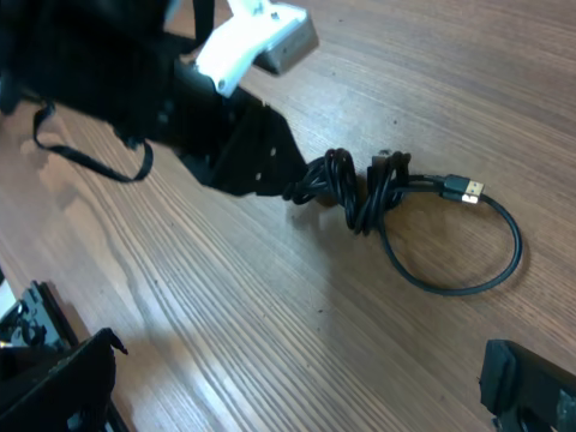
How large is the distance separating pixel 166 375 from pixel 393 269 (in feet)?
0.90

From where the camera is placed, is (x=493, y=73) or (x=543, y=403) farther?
(x=493, y=73)

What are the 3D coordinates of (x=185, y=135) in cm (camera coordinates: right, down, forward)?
(-6.5, -5.1, 24.9)

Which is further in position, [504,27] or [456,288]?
[504,27]

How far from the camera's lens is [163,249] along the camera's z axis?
492 mm

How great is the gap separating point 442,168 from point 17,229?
0.66 m

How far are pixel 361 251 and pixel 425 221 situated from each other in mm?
66

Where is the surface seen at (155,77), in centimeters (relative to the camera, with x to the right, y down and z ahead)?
(-7.4, -7.8, 22.2)

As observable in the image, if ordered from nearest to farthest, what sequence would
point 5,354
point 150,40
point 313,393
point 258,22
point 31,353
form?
point 150,40
point 258,22
point 313,393
point 5,354
point 31,353

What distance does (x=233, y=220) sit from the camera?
0.46m

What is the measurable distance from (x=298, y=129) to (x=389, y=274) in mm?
200

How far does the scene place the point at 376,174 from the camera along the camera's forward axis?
1.118 feet

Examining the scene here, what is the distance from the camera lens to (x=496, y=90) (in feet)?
1.18

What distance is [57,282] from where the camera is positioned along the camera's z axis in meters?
0.57

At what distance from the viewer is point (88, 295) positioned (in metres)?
0.53

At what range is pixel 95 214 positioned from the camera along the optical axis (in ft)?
1.88

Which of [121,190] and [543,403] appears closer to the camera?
[543,403]

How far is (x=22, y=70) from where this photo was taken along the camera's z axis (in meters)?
0.18

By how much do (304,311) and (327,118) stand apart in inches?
8.41

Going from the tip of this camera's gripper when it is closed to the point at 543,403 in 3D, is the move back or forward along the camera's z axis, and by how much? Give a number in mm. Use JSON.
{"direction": "back", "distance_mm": 21}

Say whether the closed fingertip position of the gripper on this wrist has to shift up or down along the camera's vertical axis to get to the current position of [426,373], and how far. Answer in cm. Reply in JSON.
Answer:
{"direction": "down", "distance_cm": 9.7}

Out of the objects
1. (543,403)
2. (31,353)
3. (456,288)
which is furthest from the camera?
(31,353)

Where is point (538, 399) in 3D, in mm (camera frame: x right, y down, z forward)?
(50, 37, 75)

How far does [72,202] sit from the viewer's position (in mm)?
607

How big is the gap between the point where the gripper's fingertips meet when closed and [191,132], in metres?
0.19

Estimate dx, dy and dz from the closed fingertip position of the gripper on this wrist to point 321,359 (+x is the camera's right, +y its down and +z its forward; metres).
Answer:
(0.027, 0.099, 0.267)

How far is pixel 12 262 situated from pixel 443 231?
2.120 feet
